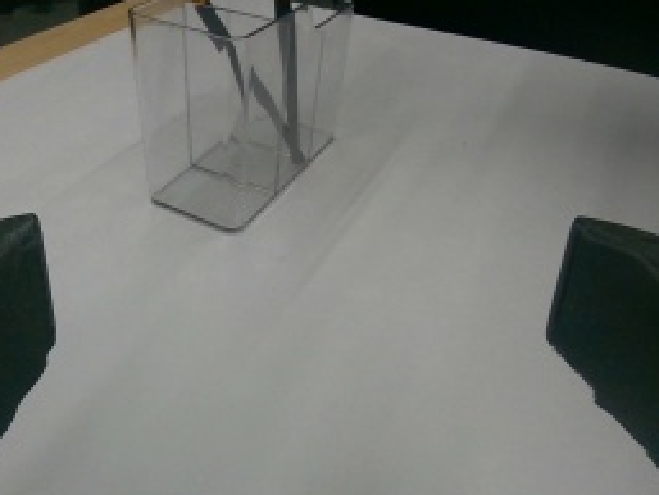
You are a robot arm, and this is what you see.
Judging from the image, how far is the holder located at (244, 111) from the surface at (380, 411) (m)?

0.141 m

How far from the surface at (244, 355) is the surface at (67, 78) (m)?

0.309 m

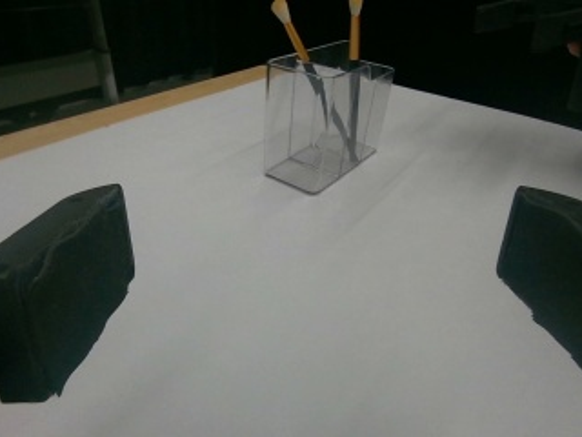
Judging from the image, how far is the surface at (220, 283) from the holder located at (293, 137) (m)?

0.142 m

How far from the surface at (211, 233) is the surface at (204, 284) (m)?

0.053 m

